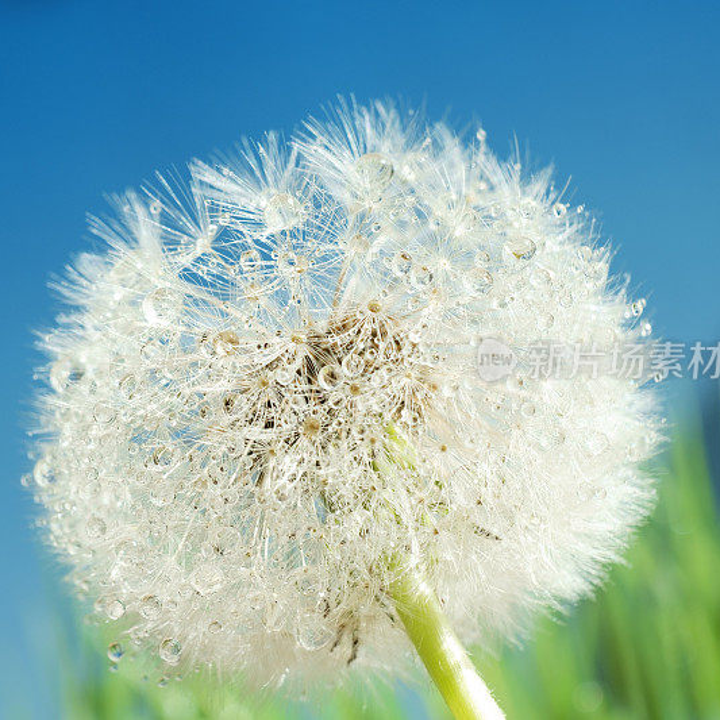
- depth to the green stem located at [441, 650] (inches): 3.5
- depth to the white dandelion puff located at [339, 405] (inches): 3.5
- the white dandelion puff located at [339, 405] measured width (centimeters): 4.3
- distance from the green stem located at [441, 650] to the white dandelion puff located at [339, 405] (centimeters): 1.8
